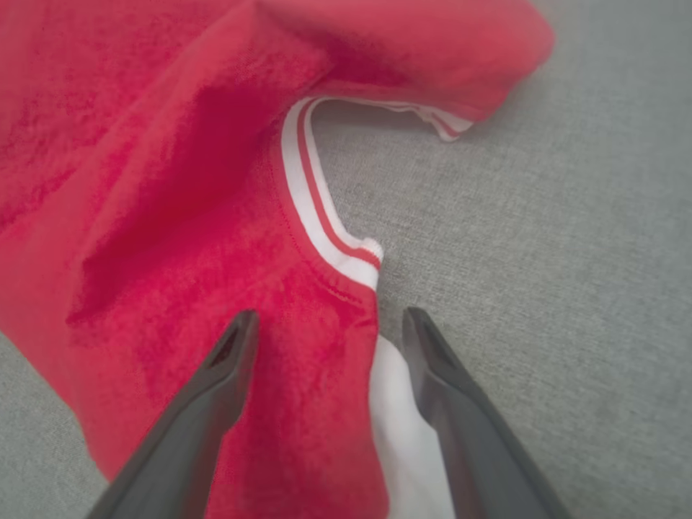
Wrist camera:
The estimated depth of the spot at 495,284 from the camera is 4.8 inches.
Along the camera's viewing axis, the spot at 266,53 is 4.1 inches out.
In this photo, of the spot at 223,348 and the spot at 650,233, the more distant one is the spot at 650,233.
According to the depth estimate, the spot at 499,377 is 4.4 inches from the camera.
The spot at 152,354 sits 4.3 inches from the camera.
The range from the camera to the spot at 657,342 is 4.3 inches.
